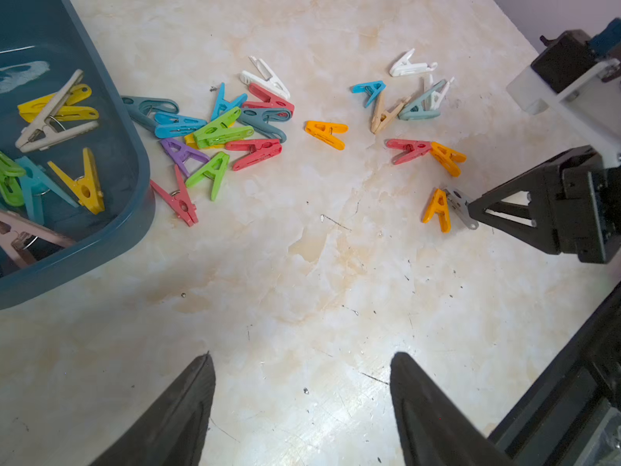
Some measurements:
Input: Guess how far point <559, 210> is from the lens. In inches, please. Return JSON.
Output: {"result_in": 8.0}
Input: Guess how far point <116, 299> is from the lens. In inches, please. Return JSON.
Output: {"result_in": 7.8}
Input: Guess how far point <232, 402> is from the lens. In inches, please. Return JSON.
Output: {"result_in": 7.9}
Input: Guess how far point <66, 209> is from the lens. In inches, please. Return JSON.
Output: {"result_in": 7.9}
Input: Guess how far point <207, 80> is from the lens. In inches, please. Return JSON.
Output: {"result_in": 11.0}
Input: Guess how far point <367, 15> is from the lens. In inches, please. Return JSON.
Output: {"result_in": 15.5}
